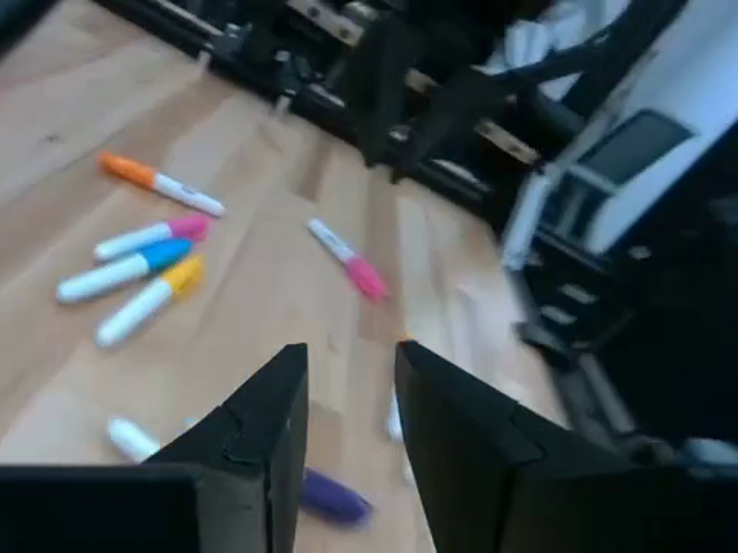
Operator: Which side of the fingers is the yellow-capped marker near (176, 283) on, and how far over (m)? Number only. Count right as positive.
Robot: -0.083
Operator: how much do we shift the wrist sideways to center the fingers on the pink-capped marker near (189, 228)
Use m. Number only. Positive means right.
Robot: -0.087
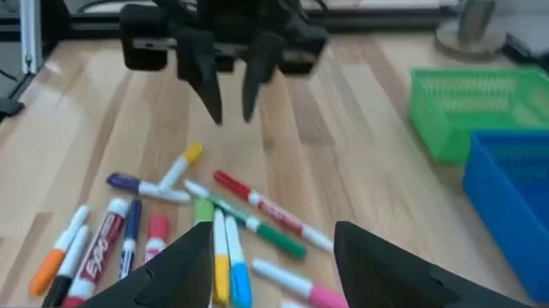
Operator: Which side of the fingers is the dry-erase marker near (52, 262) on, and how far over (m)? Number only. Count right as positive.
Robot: -0.163
